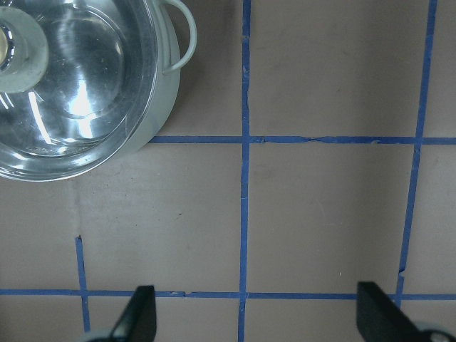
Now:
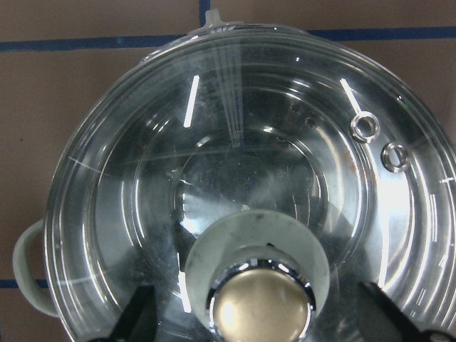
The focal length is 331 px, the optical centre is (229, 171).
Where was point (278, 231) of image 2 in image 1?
[11, 17]
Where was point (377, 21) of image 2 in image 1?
out of view
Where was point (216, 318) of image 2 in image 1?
out of view
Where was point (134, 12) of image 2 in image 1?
out of view
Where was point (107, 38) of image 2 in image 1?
out of view
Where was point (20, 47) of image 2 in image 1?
out of view
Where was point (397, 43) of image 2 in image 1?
out of view
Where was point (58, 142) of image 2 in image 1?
out of view
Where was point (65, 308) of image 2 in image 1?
out of view
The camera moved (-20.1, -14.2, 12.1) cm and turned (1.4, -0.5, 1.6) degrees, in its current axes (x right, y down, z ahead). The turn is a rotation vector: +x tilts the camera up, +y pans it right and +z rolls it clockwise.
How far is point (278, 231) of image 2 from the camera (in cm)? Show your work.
Match in image 1: (11, 17)
Lens distortion: small
Corrected for the turn = (11, 17) rotated by (-1.4, 0.5, -1.6) degrees = (13, 34)
Parallax in x = 13 - 278 = -265 px
Pixels from centre = 13 - 229 = -216 px
Depth = (focal length * move right - pixels from centre * move ahead) / parallax = (331 * (-20.1) - (-216) * 12.1) / (-265) = (-6653.1 - (-2613.6)) / (-265) = -4039.5 / (-265) = 15.2 cm
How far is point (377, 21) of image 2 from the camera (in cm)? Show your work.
Match in image 1: out of view, so can't triangulate
Depth: about 29.2 cm
